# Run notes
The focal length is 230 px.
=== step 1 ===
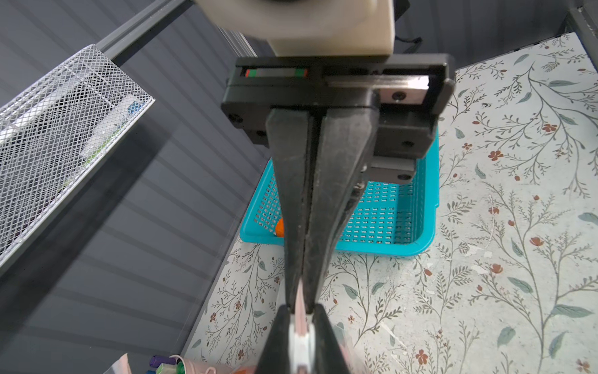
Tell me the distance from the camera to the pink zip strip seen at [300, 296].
~0.090 m.
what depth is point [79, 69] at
~0.376 m.
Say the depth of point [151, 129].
~0.518 m.
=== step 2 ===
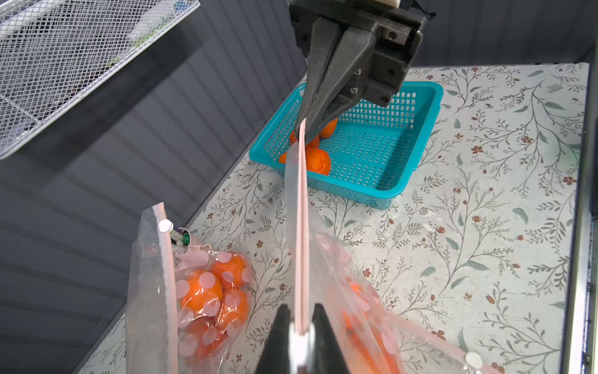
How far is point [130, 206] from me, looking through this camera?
~0.538 m.
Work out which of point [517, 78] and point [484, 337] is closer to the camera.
Point [484, 337].
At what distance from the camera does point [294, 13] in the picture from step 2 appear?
~0.177 m.
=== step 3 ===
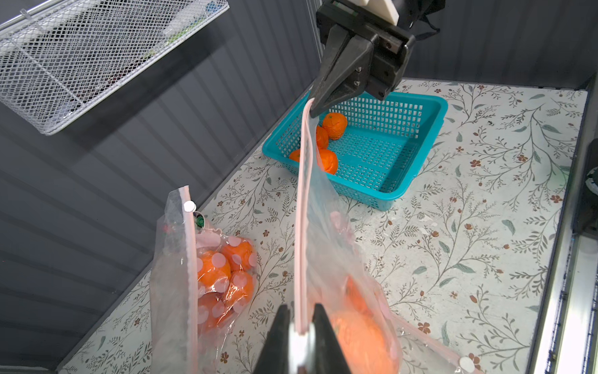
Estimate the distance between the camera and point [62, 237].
~0.477 m.
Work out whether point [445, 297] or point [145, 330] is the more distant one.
Point [145, 330].
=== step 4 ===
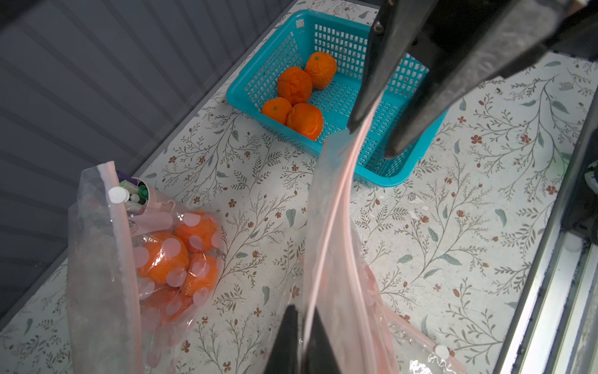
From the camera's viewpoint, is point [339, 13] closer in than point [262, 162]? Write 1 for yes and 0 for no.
0
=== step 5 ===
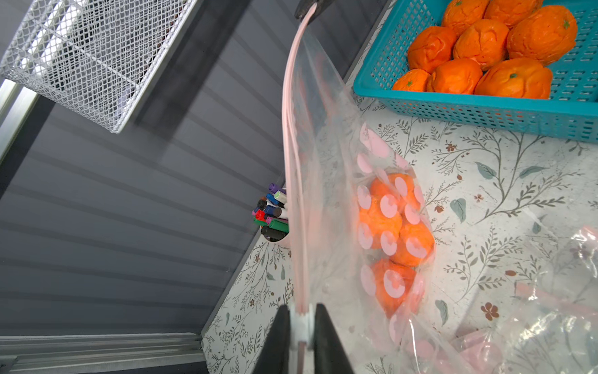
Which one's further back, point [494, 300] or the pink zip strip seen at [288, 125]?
Point [494, 300].
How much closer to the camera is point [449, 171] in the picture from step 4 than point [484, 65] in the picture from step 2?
0.143 m.
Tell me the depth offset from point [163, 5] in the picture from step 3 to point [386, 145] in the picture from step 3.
~0.148 m.
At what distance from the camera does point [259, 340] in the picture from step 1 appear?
~0.422 m.
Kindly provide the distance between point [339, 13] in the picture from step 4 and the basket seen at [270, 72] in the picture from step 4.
~0.317 m.
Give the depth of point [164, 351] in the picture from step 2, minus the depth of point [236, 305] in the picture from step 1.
-0.248 m.
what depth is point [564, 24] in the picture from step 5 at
~0.273 m.
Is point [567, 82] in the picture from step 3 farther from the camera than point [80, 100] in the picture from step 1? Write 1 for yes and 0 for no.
1
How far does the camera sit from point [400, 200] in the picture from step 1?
~0.417 m.
